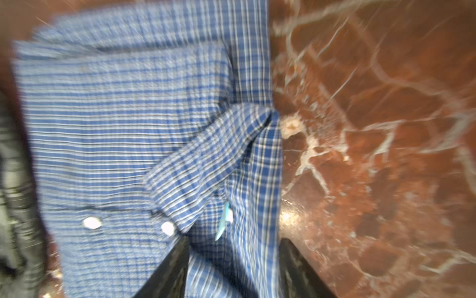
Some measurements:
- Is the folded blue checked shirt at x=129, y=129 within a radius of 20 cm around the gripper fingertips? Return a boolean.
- true
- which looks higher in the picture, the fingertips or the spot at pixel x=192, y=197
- the spot at pixel x=192, y=197
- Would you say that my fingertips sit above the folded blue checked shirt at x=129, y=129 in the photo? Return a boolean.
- false
